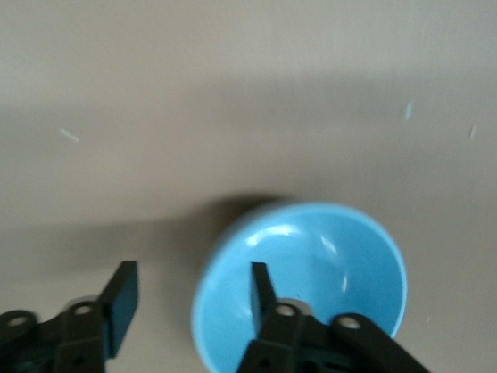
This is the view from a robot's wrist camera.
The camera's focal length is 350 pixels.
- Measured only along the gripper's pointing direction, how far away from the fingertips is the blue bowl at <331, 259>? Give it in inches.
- 3.0 in
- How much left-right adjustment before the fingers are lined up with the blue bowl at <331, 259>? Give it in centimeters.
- right by 9.2 cm
